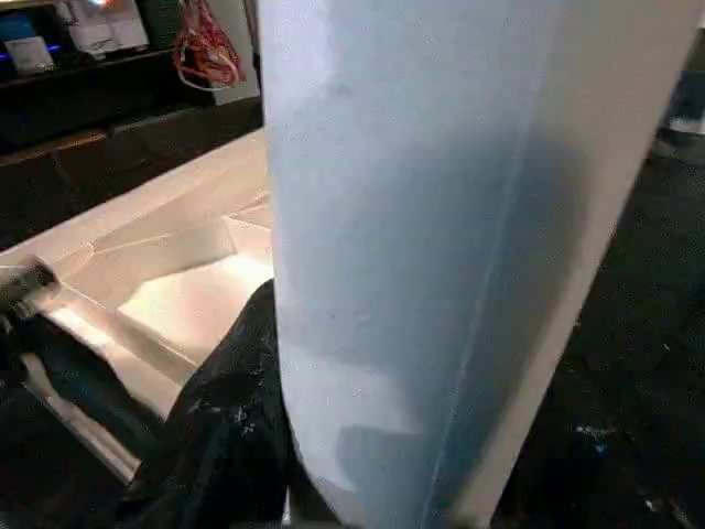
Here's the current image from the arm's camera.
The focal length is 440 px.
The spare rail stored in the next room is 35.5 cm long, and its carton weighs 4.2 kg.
Can you tell how far the point seen at 440,252 is from the camera, in cm?
Answer:
4.6 cm
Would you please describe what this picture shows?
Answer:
A large pale piece with a faint lengthwise line fills the middle of the view, with a warmly lit, cream-coloured recessed structure and black parts to its left, and a dark background with a bundle of reddish cords at the upper left.
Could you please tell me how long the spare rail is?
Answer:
The spare rail is 35.5 cm long.
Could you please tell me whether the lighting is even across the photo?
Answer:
No, the lighting is uneven, with some brightly lit areas and others in deep shadow.
Which of the two, pixel 104,449 or pixel 466,283, is further from the camera?
Answer:
Pixel 104,449
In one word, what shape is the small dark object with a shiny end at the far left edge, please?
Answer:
Cylindrical
How far into the scene is pixel 118,460, counting from the camera, in cm?
Answer:
18.1 cm
The point seen at 440,252 from pixel 466,283, distance, in cm?
Answer:
0.5 cm
